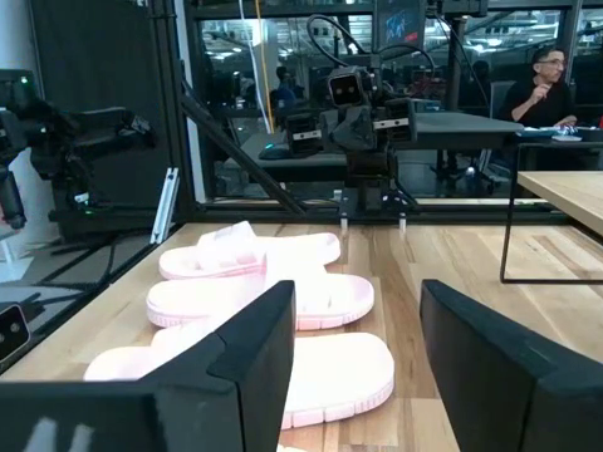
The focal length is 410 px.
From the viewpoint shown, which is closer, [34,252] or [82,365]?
[82,365]

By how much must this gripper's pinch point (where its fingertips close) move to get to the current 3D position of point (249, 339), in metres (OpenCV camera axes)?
(-0.026, 0.001, -0.037)

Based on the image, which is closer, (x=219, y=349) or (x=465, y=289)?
(x=219, y=349)

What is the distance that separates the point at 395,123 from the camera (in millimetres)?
574

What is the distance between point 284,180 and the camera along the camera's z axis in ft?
3.507

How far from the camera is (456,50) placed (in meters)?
1.442

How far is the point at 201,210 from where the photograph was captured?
2.700ft

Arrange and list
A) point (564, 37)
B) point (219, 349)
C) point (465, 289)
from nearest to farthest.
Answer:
point (219, 349), point (465, 289), point (564, 37)

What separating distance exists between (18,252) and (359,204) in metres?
2.605

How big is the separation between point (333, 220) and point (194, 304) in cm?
38.4

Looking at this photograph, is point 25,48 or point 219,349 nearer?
point 219,349

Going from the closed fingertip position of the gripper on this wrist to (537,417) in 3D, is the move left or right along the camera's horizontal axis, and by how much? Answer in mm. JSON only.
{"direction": "right", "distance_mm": 17}

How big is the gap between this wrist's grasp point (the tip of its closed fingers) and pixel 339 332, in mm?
333

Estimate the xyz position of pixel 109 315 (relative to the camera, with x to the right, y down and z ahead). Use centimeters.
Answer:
(-22.1, 10.4, 47.9)

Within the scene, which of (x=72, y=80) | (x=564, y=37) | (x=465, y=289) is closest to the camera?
(x=465, y=289)

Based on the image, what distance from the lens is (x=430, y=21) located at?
1266 millimetres

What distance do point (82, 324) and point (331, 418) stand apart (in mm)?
310

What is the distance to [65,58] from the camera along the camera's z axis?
2.499 m

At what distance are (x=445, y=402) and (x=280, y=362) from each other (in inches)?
1.49

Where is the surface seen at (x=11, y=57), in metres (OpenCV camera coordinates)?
(-1.703, -0.996, 2.464)

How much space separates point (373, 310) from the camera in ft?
1.532

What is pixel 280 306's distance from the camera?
8.6 cm

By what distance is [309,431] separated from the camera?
306 millimetres

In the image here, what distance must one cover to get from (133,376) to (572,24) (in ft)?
13.492

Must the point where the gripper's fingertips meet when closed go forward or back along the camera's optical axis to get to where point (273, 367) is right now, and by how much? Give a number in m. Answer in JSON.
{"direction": "back", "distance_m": 0.031}

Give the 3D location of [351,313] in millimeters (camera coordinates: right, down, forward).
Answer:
(54, 94, 435)

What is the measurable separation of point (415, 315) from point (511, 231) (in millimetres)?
360
